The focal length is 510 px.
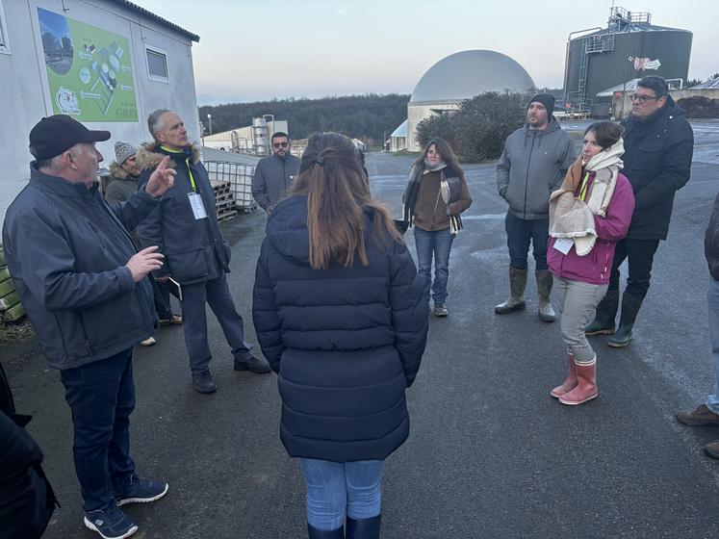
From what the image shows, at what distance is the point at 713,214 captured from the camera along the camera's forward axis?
315cm

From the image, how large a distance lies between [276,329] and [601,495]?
2.05m

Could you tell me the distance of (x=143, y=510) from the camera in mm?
2787

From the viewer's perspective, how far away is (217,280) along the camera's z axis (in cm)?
414

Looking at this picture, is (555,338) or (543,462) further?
(555,338)

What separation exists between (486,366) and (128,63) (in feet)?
33.9

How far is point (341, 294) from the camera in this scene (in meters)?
1.84

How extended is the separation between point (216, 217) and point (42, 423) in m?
1.95

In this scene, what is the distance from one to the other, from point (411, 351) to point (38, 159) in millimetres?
1862

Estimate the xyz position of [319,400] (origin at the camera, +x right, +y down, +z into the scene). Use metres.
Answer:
(-0.15, 0.49, 1.91)

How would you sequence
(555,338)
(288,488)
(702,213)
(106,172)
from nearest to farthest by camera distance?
(288,488) < (555,338) < (106,172) < (702,213)

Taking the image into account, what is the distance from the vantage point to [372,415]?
1.92 meters

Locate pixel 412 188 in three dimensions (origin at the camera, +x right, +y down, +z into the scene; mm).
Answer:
(575, -884, 5516)

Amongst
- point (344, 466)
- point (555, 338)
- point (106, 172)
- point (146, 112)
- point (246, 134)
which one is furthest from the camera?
point (246, 134)

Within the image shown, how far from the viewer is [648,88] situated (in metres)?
4.15

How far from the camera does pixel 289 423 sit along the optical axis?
2.00 metres

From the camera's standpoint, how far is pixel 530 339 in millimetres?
4836

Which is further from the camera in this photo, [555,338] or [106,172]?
[106,172]

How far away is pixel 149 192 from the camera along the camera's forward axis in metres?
3.05

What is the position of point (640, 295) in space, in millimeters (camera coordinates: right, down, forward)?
(2481, 225, 4480)

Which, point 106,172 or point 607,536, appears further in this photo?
point 106,172

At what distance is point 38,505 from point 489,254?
707 centimetres

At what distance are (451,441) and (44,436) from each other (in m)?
2.78
